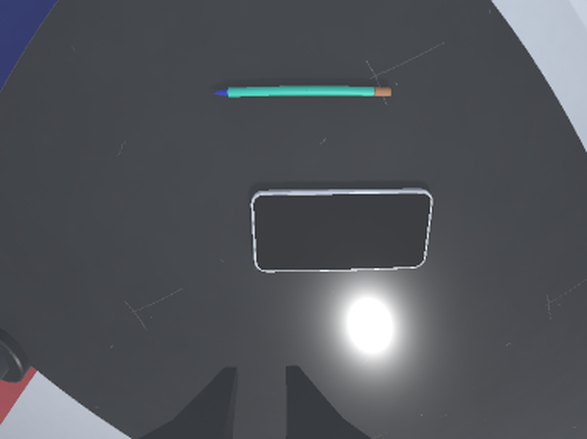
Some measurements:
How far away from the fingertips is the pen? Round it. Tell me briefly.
About 23 cm.
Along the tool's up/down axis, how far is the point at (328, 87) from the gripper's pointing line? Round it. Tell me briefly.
That's 8 cm up, gripper frame.
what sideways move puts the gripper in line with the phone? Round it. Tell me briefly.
About 6 cm right, I think.
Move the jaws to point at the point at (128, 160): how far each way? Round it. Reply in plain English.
13 cm left and 2 cm up in the end effector's frame.
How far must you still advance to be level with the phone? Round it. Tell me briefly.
22 cm along the approach axis.
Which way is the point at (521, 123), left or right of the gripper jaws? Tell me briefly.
Right!
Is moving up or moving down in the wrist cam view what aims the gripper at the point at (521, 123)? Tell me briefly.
The answer is up.
